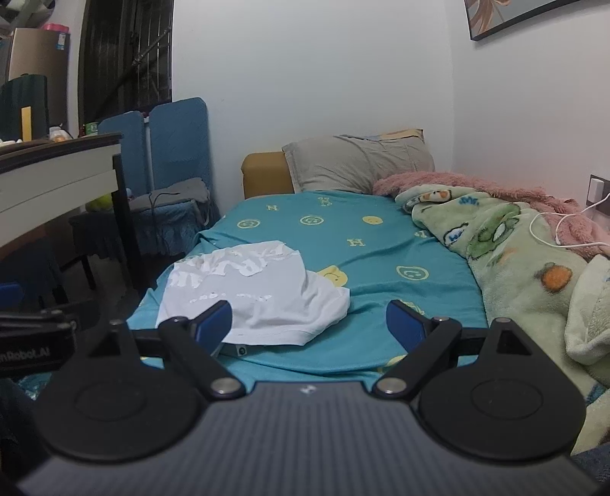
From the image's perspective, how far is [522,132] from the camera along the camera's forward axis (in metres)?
0.760

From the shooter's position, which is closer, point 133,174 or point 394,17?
point 394,17

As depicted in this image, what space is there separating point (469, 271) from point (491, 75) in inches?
35.61

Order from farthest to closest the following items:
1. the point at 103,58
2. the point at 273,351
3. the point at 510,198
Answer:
the point at 103,58, the point at 510,198, the point at 273,351

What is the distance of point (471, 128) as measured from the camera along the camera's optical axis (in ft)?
3.745

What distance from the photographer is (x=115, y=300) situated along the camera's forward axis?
1.184 meters

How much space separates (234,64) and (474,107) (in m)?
1.233

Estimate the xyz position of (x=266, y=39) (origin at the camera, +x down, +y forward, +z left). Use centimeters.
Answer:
(-103.9, 122.4, 23.0)

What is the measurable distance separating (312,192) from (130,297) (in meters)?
1.050

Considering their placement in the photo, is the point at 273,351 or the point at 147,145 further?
the point at 147,145

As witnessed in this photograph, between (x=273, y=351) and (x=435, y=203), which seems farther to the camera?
(x=435, y=203)

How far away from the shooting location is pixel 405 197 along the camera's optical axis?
921mm

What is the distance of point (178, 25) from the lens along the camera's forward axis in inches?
46.55

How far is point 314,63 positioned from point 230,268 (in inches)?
48.29

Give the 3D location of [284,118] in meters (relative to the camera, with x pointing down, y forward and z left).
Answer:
(-0.605, 1.365, 0.129)

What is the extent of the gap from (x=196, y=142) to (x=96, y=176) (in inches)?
30.90

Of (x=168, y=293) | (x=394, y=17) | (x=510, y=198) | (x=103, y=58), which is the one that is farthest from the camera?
(x=103, y=58)

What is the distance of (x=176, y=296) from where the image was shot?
0.438 m

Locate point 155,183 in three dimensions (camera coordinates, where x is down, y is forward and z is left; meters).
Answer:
(-0.301, 1.437, 0.882)

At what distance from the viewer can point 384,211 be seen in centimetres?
100.4

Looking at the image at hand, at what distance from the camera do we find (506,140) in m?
0.871

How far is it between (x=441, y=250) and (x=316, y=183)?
656 millimetres

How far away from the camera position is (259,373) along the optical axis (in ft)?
1.079
